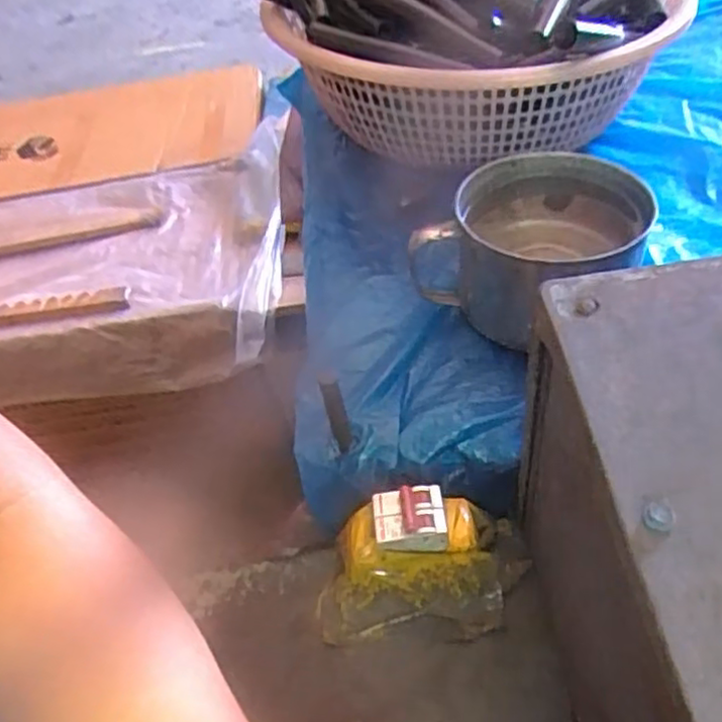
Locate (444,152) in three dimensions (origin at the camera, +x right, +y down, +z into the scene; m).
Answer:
(0.081, -0.194, 0.655)

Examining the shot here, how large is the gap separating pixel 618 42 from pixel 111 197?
1.133 m

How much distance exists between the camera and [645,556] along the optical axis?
0.225 m

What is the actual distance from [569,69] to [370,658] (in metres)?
0.462

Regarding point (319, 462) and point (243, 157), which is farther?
point (243, 157)

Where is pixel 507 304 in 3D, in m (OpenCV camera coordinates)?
(0.105, -0.040, 0.482)

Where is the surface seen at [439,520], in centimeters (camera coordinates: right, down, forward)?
(5.0, 10.1, 42.2)

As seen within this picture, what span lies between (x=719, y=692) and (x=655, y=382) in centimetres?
12.3

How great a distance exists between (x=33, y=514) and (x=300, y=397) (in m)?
0.237

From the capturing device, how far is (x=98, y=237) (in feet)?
4.508

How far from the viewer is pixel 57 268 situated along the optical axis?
1345mm

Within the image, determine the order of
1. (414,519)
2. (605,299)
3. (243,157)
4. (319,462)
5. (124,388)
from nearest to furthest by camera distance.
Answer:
(605,299) < (414,519) < (319,462) < (124,388) < (243,157)

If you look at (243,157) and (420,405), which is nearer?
(420,405)

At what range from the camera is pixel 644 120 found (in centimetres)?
70.9

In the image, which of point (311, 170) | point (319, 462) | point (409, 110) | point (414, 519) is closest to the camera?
point (414, 519)

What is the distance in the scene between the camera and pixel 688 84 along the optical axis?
2.473 ft

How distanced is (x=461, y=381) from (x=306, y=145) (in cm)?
41.3

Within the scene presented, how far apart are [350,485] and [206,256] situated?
908 mm

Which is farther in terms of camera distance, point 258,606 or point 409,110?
point 409,110

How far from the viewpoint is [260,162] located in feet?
4.696

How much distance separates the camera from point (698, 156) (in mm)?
629

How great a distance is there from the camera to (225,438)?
1343mm

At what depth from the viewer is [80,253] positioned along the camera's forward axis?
1.360m
